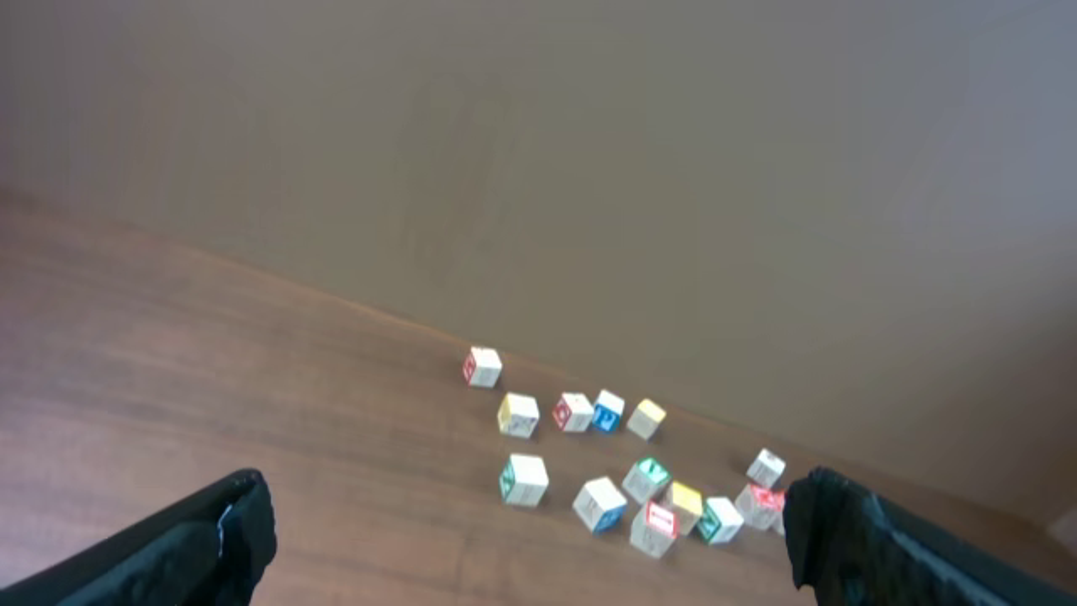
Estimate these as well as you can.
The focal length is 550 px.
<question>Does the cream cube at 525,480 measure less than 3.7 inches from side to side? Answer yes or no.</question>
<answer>Yes</answer>
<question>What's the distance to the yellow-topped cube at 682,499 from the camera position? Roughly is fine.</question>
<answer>20 inches</answer>
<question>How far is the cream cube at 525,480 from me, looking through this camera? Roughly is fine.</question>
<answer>18 inches</answer>
